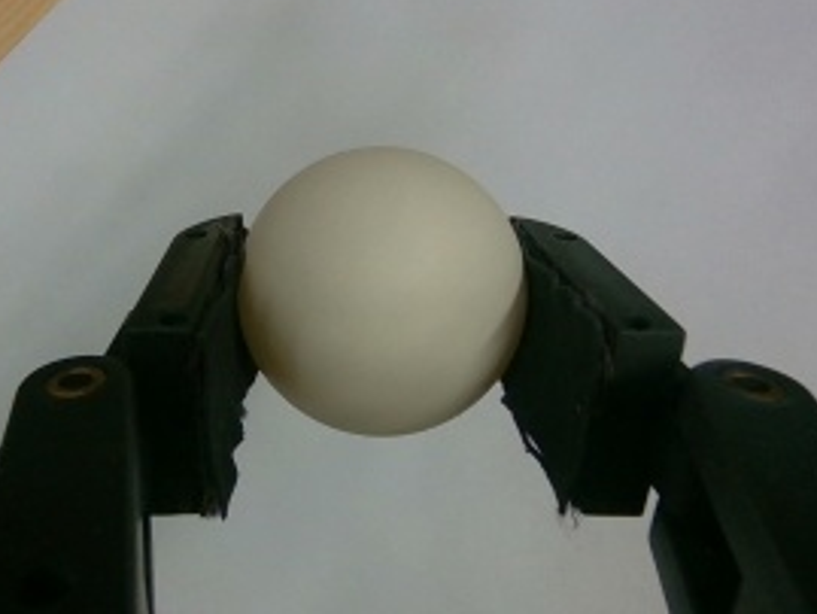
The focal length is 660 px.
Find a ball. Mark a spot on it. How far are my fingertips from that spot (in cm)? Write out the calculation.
Where the fingertips would meet: pixel (369, 293), depth ≈ 11.4 cm
Ball: pixel (381, 299), depth ≈ 8.4 cm
Forward = object depth − fingertip depth = 8.4 − 11.4 = -3.0 cm
Right of the fingertips ≈ -0.1 cm
Down from the fingertips ≈ -0.1 cm
Total distance = √(forward² + right² + down²) = √((-3.0)² + (-0.1)² + (-0.1)²) = 3.0 cm
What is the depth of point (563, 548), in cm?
23.5
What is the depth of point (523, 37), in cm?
27.9
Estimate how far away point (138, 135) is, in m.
0.274
